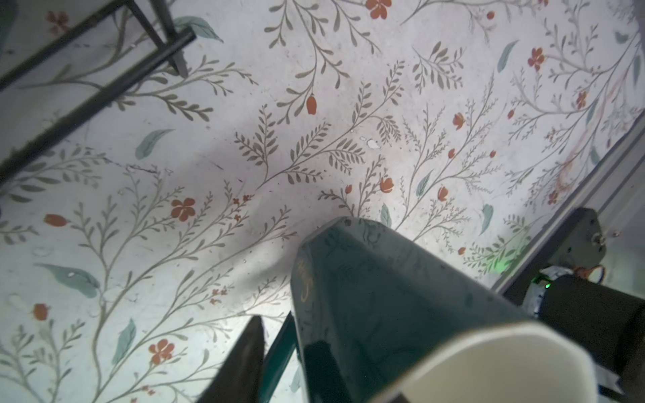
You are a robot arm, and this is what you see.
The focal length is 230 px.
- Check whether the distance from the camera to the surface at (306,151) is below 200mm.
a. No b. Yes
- b.
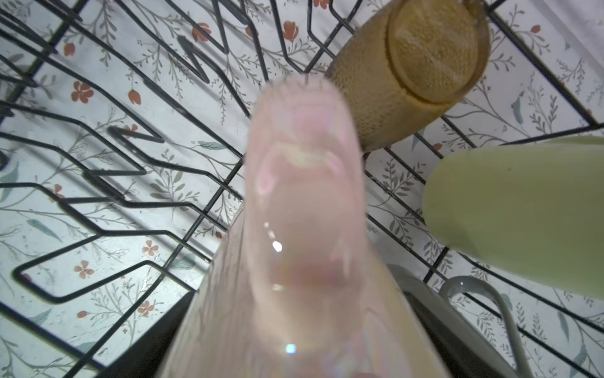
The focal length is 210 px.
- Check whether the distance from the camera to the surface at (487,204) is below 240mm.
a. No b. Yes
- b.
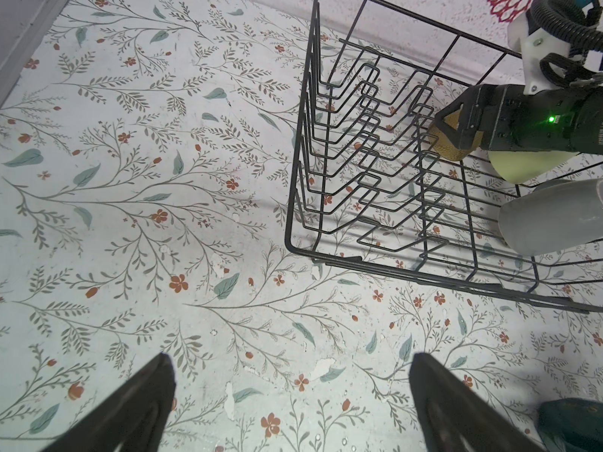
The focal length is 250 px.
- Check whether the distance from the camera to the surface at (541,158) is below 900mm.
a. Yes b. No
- a.
